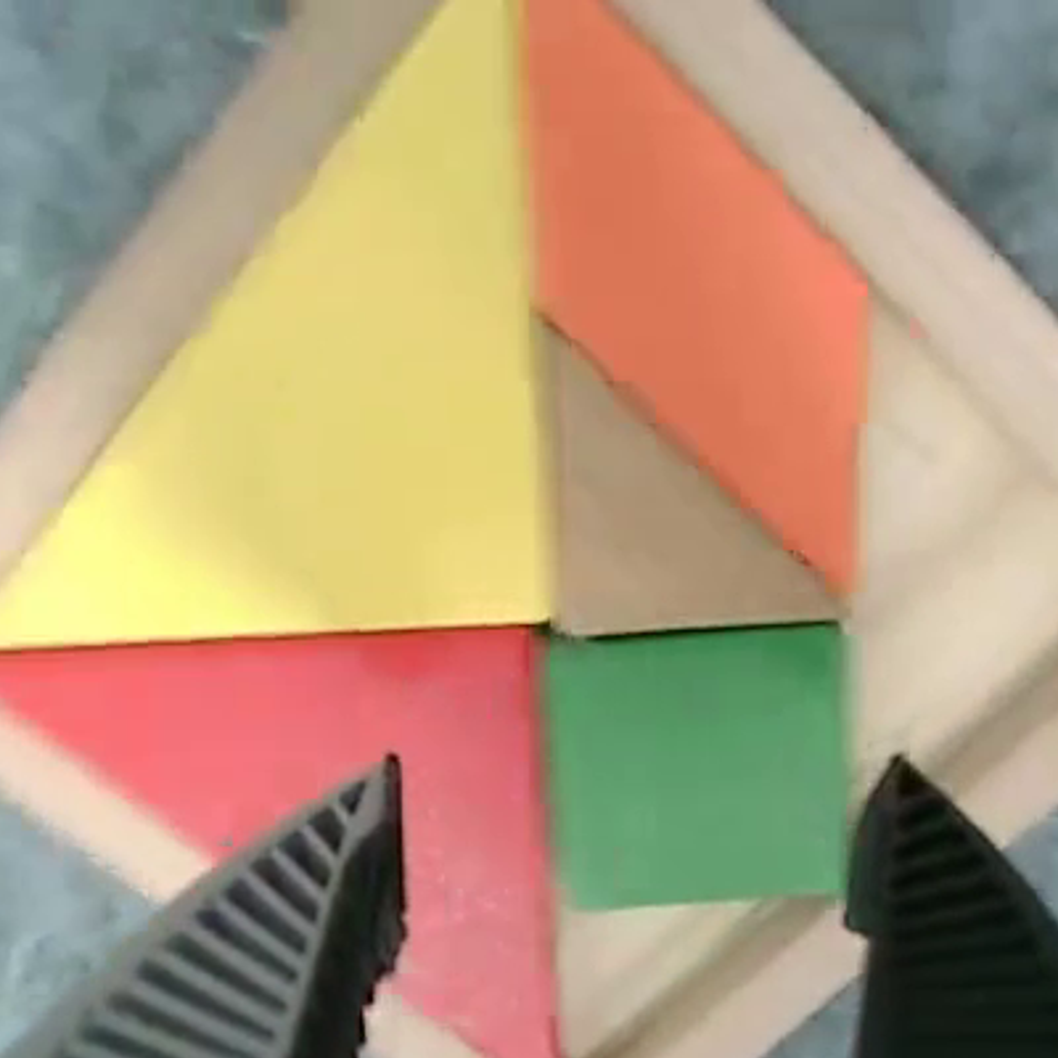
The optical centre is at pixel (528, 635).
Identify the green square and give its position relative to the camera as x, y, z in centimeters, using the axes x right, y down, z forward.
(2.1, 1.6, 14.8)

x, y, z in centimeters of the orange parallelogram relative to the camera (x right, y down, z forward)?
(1.9, -3.7, 12.8)

